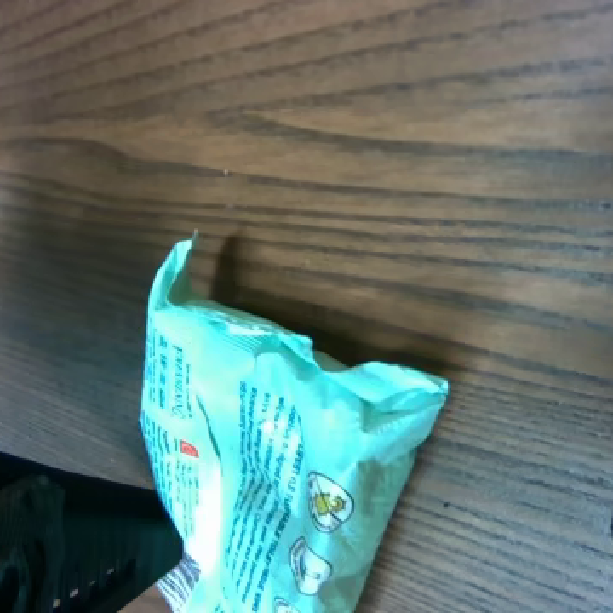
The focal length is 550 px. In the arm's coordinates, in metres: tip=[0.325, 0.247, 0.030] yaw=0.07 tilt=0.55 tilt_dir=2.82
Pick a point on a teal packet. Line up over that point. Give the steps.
Teal packet: pixel (285, 433)
Going straight down, the gripper lands at: (416, 440)
Error right in the picture ≈ -0.029 m
Error up in the picture ≈ -0.002 m
Picture right, in the arm's axes = (cos(yaw), sin(yaw)) = (cos(0.07), sin(0.07)) = (0.998, 0.070)
Picture up, in the arm's axes = (-sin(yaw), cos(yaw)) = (-0.070, 0.998)
Move = error right * picture right + error up * picture up = -0.029 * (0.998, 0.070) + (-0.002) * (-0.070, 0.998) = (-0.029, -0.004) m
New position = tip + move = (0.325, 0.247) + (-0.029, -0.004) = (0.296, 0.243) m
Distance to move = sqrt((-0.029)^2 + (-0.004)^2) = 0.029 m
Lined up before moving (within 0.02 m)? 0.029 >= 0.02, so no
